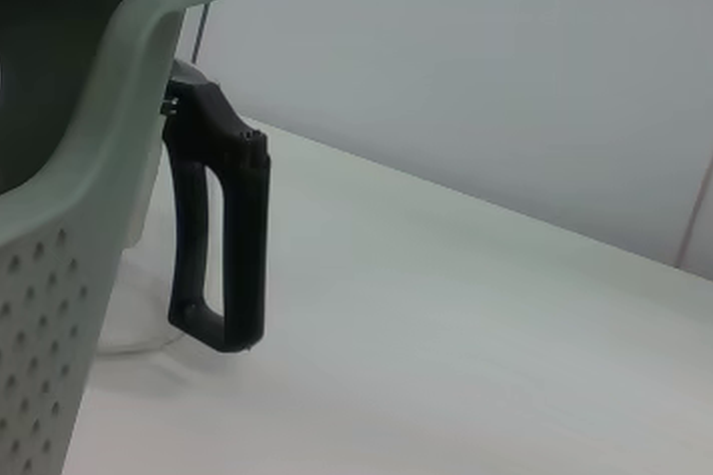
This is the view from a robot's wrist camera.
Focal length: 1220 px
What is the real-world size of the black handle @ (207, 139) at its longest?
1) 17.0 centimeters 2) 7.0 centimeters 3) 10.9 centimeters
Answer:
3
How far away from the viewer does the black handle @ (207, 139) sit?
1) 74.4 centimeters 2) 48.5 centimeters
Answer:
2
